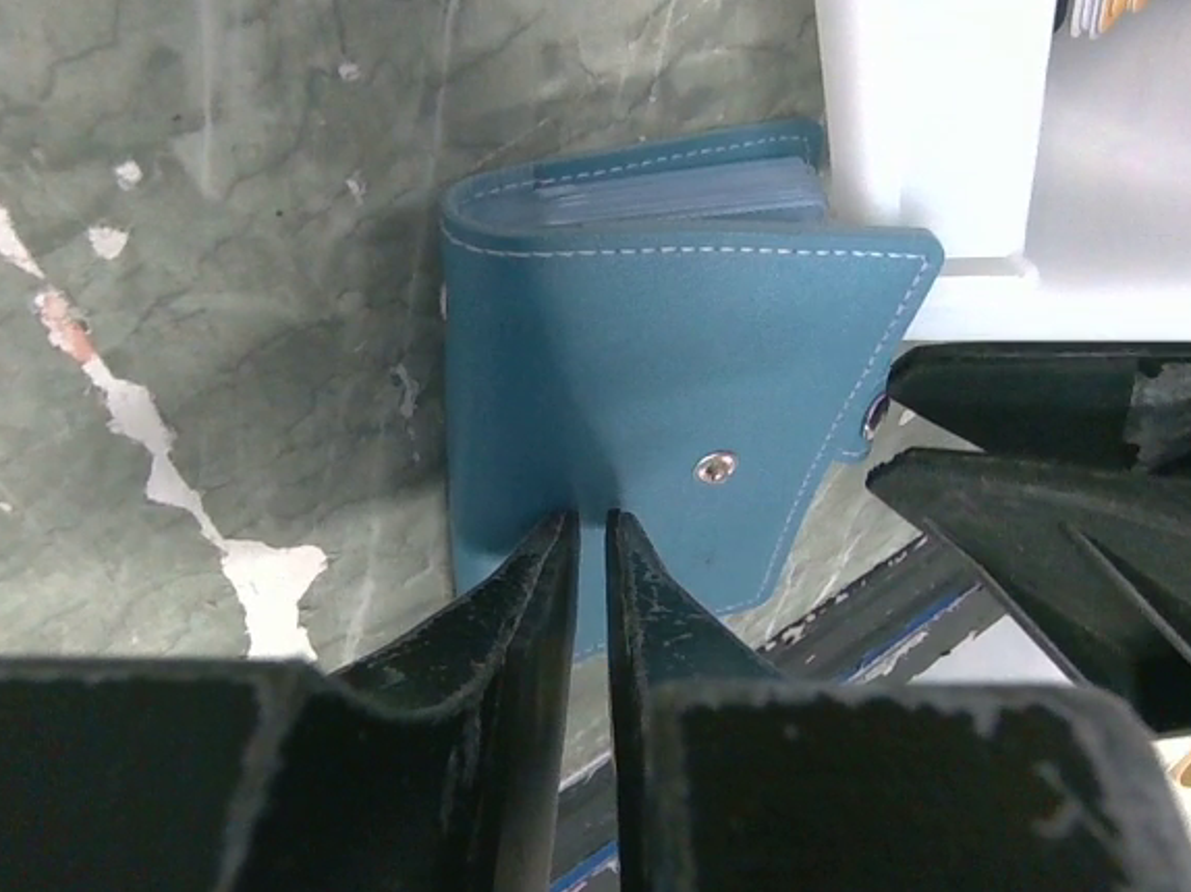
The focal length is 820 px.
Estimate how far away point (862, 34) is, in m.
0.10
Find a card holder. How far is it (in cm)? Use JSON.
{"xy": [673, 370], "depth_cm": 12.7}
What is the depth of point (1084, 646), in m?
0.17
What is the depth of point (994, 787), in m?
0.03
